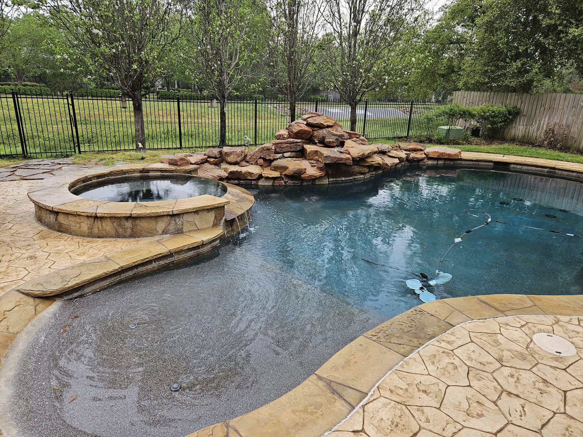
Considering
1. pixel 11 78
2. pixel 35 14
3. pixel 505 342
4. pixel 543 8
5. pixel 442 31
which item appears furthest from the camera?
pixel 11 78

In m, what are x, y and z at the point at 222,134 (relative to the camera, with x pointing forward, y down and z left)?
(10.56, -2.54, 2.09)

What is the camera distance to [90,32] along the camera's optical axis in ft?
26.6

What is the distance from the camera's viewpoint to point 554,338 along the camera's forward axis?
2729 millimetres

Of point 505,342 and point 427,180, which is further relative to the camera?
point 427,180

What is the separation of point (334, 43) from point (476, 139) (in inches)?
281

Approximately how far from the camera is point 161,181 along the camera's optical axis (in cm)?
621

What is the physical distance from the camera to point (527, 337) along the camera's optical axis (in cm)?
274

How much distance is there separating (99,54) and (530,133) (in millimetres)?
14769

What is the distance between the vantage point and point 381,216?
6480mm

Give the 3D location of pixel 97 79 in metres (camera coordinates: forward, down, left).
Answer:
(9.30, -3.72, 5.19)

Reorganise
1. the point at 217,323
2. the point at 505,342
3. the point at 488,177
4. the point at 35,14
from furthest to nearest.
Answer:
the point at 488,177
the point at 35,14
the point at 217,323
the point at 505,342

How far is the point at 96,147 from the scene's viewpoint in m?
11.2

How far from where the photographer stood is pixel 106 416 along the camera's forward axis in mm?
2203

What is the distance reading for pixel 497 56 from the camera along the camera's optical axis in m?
13.4

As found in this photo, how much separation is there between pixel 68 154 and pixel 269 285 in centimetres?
819

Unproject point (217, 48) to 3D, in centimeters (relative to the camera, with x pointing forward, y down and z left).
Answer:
(939, -459, 199)

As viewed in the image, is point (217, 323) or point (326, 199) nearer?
point (217, 323)

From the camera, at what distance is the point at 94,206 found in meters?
4.50

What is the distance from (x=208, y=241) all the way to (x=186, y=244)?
1.17ft

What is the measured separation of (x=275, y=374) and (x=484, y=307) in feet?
6.50

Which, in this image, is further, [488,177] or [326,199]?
[488,177]

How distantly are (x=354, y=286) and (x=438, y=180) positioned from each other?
257 inches
